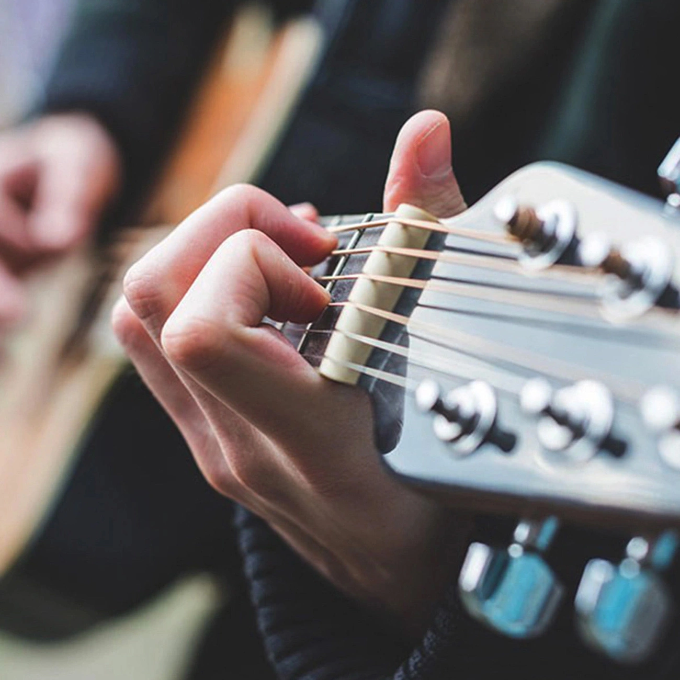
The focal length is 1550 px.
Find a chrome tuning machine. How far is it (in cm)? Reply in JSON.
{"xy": [512, 582], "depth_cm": 32.5}
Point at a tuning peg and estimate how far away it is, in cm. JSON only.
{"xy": [626, 600], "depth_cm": 29.9}
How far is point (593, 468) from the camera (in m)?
0.318
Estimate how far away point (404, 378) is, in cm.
37.7
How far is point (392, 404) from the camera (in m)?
0.380
